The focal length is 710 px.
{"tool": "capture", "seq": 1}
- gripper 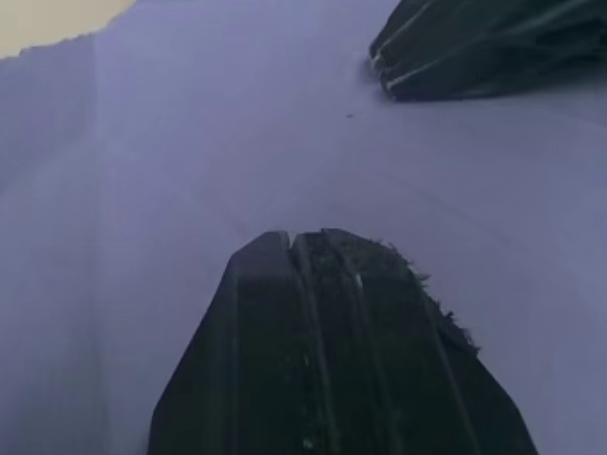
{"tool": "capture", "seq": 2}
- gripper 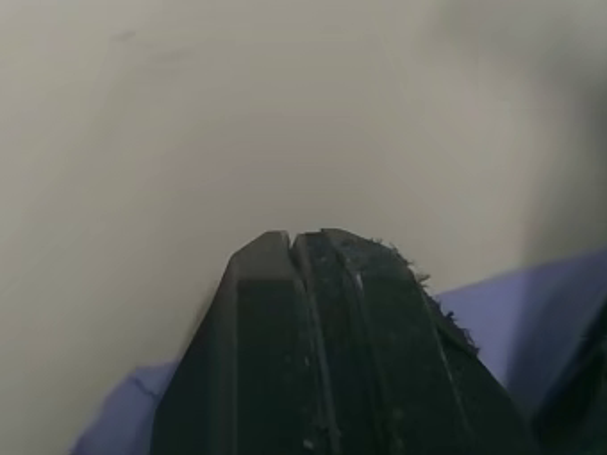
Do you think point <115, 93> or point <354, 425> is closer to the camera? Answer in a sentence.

Depth-wise, of point <115, 93> and point <354, 425>, the nearer is point <354, 425>.

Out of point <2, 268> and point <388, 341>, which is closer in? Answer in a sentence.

Comparing point <2, 268> and point <388, 341>, the smaller distance from the camera belongs to point <388, 341>.

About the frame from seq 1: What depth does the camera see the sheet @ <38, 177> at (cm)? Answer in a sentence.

Measured from the camera, the sheet @ <38, 177> is 9.7 cm away.

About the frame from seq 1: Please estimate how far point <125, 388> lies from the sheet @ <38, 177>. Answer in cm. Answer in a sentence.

A string stretched from point <125, 388> to the sheet @ <38, 177> would measure 3.4 cm.

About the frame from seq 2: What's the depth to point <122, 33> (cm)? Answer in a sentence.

Along the camera's viewing axis, point <122, 33> is 12.5 cm out.

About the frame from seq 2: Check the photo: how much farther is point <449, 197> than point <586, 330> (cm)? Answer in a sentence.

How much farther point <449, 197> is than point <586, 330> from the camera: 2.8 cm.

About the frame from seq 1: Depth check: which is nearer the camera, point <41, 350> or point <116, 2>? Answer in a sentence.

Of point <41, 350> and point <116, 2>, the one in front from the camera's view is point <41, 350>.

